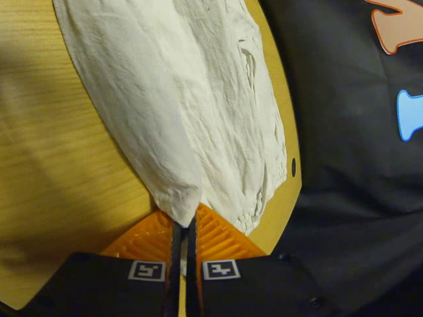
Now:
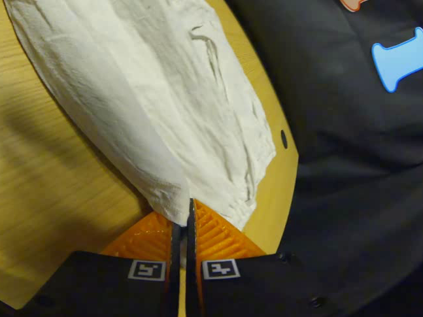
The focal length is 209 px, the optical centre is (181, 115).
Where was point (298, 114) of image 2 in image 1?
[311, 146]
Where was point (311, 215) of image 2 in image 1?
[297, 246]
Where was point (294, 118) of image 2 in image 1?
[306, 149]
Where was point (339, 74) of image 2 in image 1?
[360, 113]
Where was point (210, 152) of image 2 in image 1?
[231, 166]
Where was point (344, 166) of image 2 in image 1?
[342, 204]
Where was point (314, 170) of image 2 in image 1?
[313, 202]
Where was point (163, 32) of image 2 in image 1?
[216, 38]
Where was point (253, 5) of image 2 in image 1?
[294, 30]
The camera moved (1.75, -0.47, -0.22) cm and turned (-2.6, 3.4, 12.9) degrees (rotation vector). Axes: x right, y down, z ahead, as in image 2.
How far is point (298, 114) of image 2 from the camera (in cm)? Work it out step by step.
Match in image 1: (311, 146)
Lens distortion: too large to triangulate
Depth by eye ≈ 62.8 cm
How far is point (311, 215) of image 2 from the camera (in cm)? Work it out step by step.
Match in image 1: (297, 246)
Lens distortion: too large to triangulate
Depth by eye ≈ 58.3 cm
